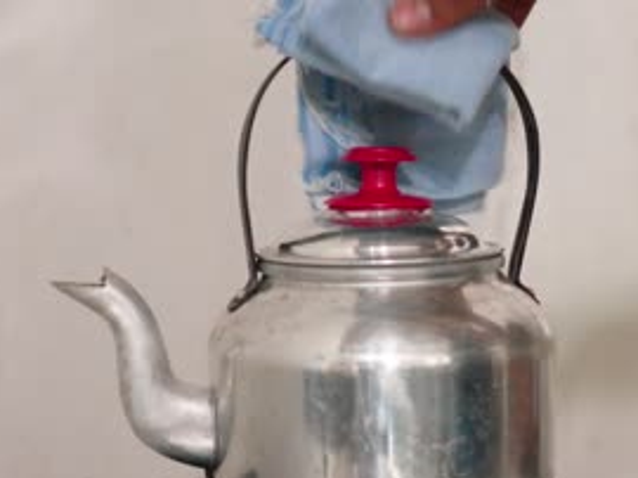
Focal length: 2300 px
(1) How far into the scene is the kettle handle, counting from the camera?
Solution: 1181 mm
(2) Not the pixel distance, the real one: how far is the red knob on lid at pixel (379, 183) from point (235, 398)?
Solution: 135 mm
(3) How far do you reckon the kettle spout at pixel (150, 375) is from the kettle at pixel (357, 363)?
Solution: 119 mm
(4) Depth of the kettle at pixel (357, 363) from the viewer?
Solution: 1049 mm
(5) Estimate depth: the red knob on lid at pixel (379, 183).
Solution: 1134 mm
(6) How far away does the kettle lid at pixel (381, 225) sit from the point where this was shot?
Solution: 1109 mm
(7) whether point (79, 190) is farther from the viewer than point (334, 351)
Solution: yep
